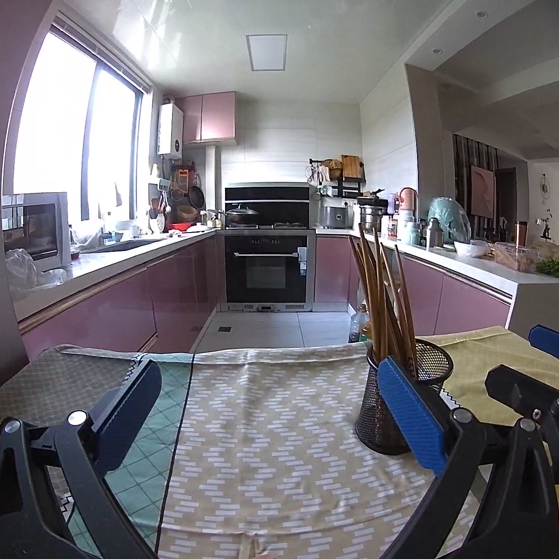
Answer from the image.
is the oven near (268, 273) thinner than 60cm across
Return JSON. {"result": false}
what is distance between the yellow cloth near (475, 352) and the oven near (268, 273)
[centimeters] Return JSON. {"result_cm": 218.4}
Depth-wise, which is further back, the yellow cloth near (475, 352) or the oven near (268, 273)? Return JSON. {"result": "oven"}
